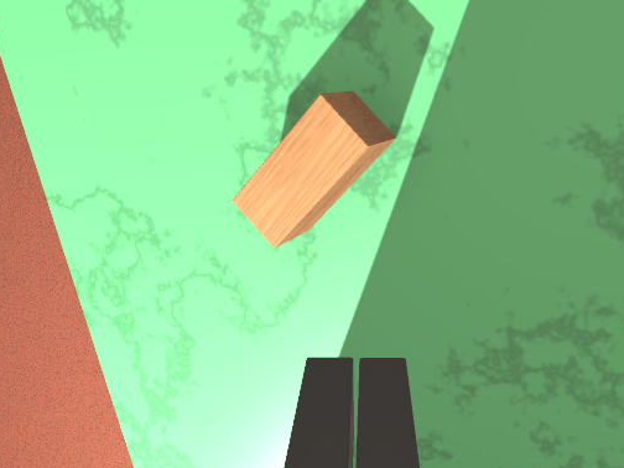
Check whether pixel (515, 3) sits less than 66 cm away from the jaw tips. Answer yes or no.
Answer: Yes
Which way, and how far, should the hand shift sideways to be centered on the block @ (313, 166)? [centimeters] Count right as positive.
Answer: -3.3
Find the depth of the block @ (313, 166). [centimeters]
Answer: 32.8
